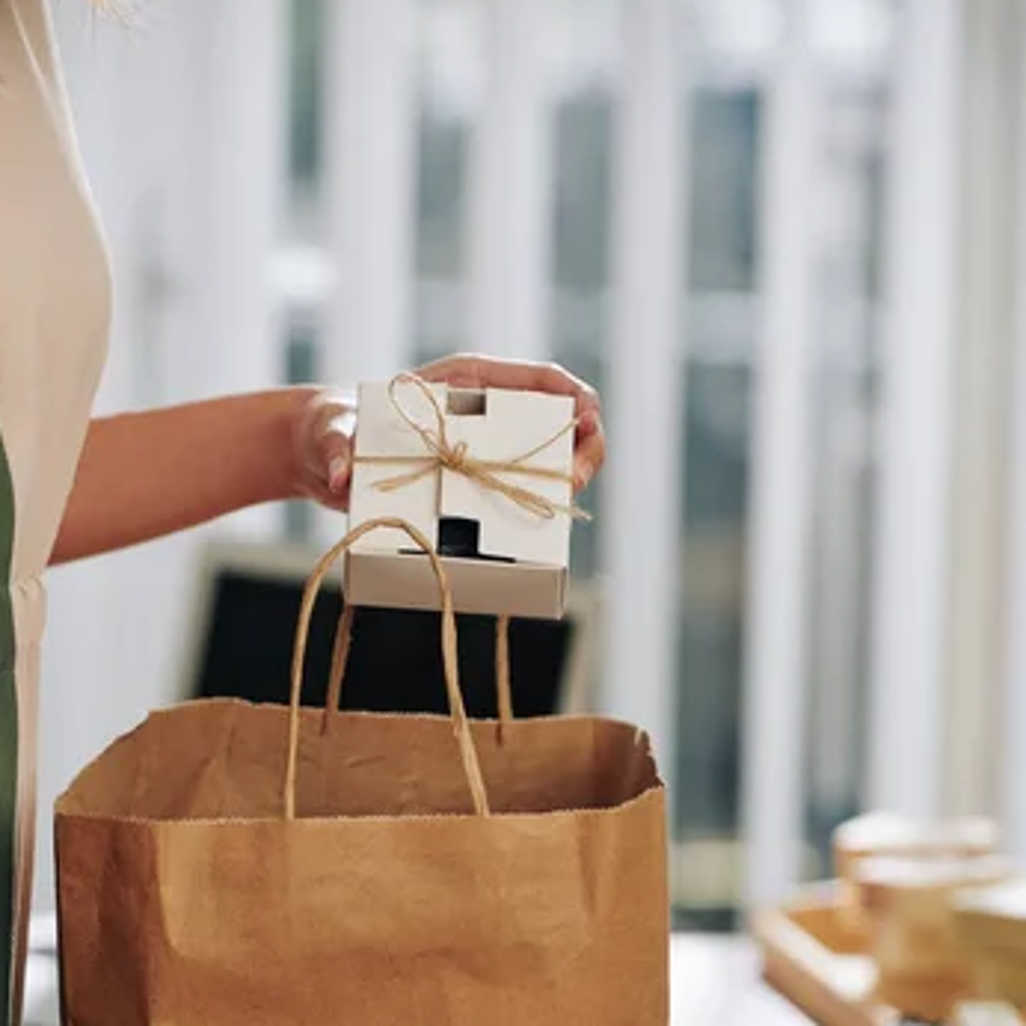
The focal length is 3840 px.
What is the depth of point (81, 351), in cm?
167.9
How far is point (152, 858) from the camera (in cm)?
141.4
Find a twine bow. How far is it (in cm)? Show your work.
Position in the image: (470, 461)
Opposite edges: (357, 455), (588, 517)
Span in the image = √((588 − 357)² + (517 − 455)²) = 239 px
Real span ≈ 9.4 cm
Distance = focal length × real span / span in the image = 3840 × 9.4 / 239 = 151.0 cm
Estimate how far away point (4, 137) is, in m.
1.652
